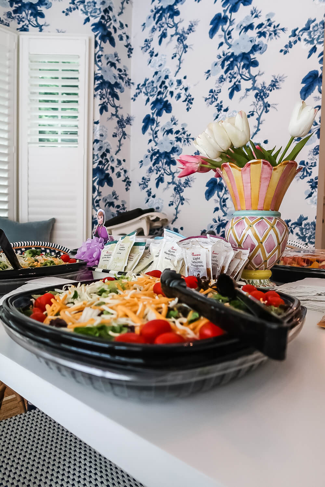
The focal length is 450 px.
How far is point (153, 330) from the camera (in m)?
0.598
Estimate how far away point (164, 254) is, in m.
1.126
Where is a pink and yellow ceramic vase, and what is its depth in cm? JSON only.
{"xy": [258, 213], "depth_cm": 119.2}
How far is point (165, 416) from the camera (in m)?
0.578
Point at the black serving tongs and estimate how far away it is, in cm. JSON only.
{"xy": [231, 317], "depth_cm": 55.6}
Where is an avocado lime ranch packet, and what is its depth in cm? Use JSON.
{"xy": [122, 252], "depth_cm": 124.5}
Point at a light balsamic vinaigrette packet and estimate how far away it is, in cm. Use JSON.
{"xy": [197, 256], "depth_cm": 104.4}
